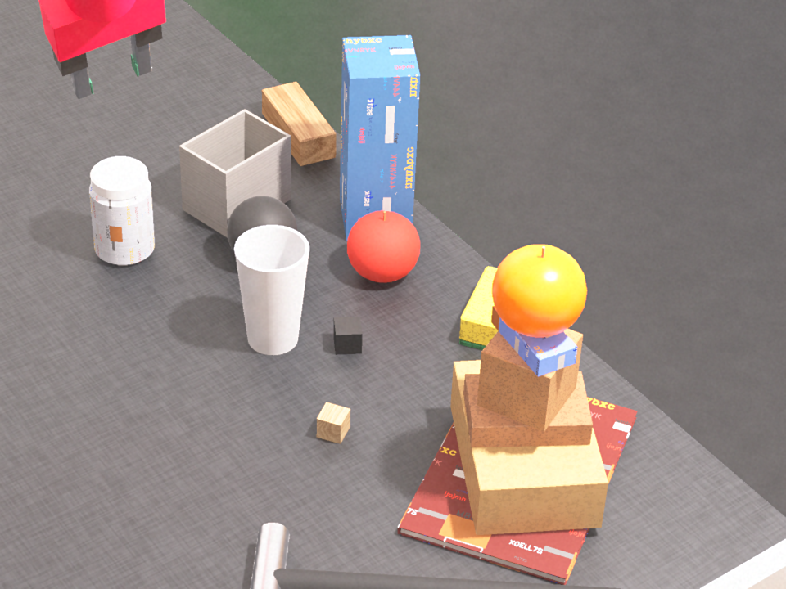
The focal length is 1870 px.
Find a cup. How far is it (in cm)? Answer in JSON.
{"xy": [272, 285], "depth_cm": 172.4}
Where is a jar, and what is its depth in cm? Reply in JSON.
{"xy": [121, 211], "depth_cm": 183.5}
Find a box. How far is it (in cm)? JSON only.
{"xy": [378, 127], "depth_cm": 184.1}
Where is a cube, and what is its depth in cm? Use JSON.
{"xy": [333, 423], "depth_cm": 168.9}
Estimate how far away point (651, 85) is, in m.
3.83
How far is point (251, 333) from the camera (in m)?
1.78
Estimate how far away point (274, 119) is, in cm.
206.2
